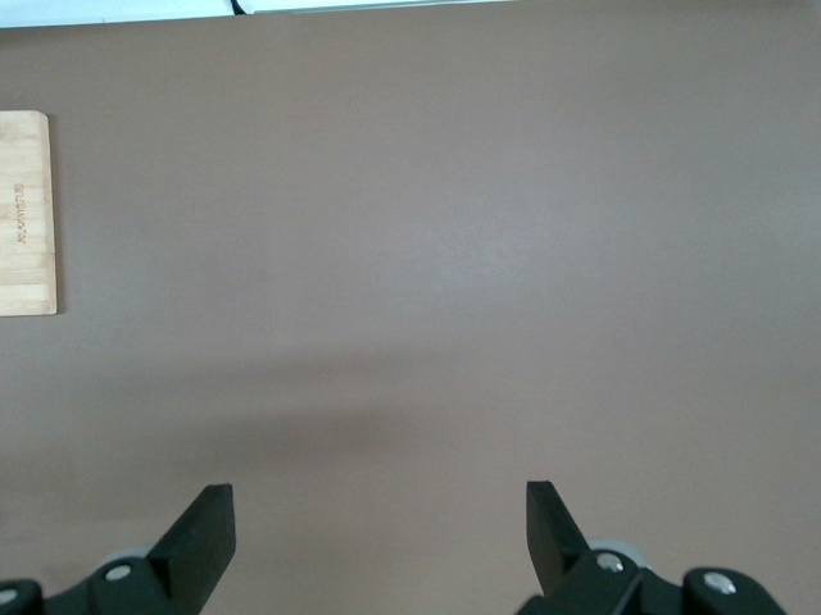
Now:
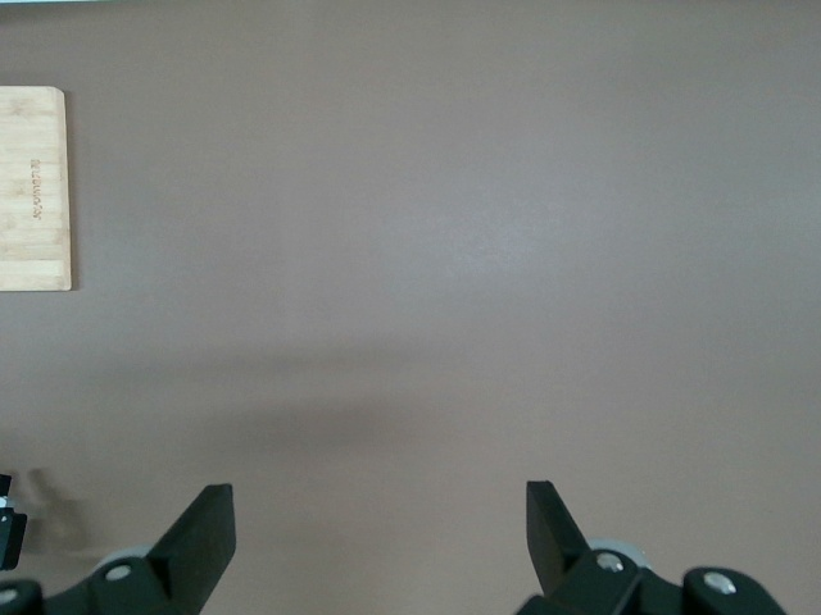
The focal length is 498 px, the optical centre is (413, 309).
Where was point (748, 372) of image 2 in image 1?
[743, 381]
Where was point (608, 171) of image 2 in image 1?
[596, 182]
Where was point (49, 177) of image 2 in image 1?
[33, 201]
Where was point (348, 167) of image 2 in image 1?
[334, 184]
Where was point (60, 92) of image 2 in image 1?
[44, 116]
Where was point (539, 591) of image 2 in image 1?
on the gripper
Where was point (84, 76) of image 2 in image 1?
[67, 99]
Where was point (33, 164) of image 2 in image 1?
[17, 188]
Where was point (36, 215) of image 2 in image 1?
[20, 240]
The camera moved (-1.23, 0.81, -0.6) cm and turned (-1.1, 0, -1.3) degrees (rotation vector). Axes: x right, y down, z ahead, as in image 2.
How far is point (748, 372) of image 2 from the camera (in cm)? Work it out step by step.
Same point in image 1: (743, 381)
Lens distortion: small
With the camera's turn undone = (743, 381) rotated by (1.1, 0, 1.3) degrees = (740, 379)
Shift in x = 740 - 748 = -8 px, too small to triangulate
Depth ≈ 60.8 cm
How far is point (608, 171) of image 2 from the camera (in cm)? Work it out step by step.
Same point in image 1: (596, 182)
Lens distortion: small
With the camera's turn undone = (596, 182) rotated by (1.1, 0, 1.3) degrees = (600, 176)
Shift in x = 600 - 608 = -8 px, too small to triangulate
Depth ≈ 59.6 cm
